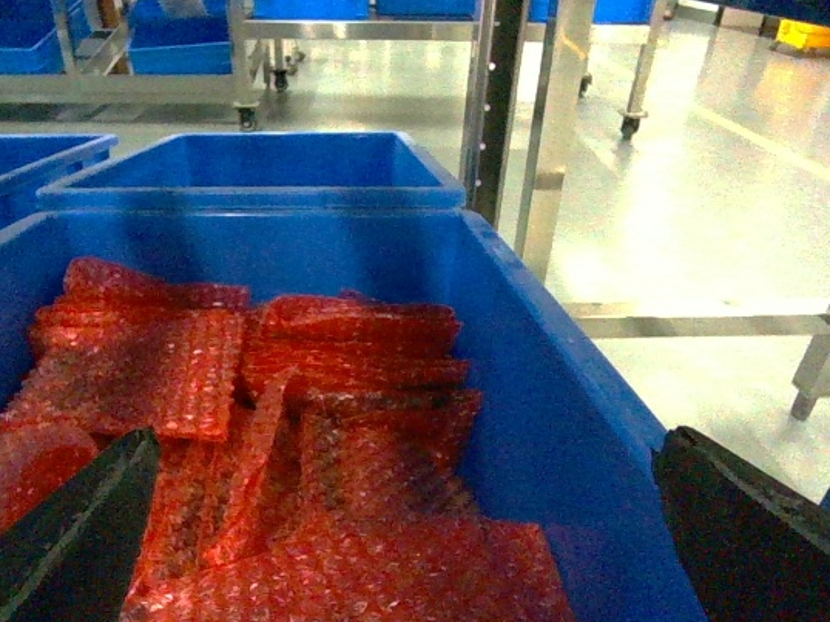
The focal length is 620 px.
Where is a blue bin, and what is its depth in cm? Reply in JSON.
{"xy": [193, 170], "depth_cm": 92.6}
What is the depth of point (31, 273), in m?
0.434
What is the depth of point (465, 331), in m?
0.441
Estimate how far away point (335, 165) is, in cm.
92.9
